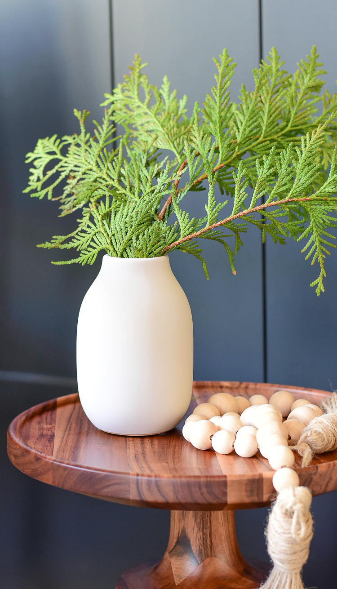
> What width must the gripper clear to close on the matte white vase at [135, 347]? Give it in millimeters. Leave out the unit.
100
